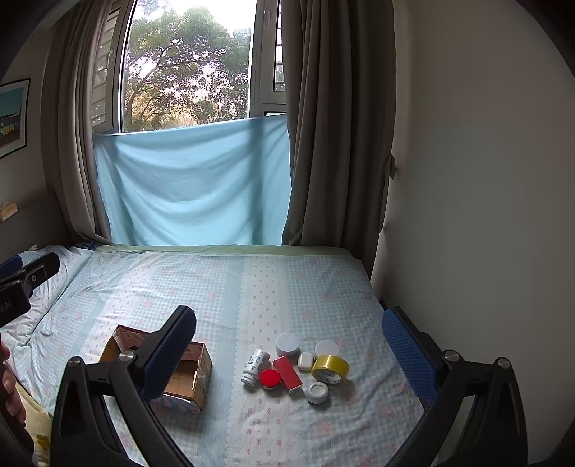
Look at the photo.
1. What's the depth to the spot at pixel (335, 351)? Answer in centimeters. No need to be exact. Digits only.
56
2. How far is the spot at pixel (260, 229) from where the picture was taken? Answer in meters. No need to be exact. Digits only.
1.32
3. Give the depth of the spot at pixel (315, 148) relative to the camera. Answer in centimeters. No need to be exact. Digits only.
86
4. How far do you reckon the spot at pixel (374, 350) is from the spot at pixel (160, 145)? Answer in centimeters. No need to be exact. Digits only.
140
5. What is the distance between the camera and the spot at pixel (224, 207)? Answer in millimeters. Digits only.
1211
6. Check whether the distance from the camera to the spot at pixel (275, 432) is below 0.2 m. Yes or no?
no
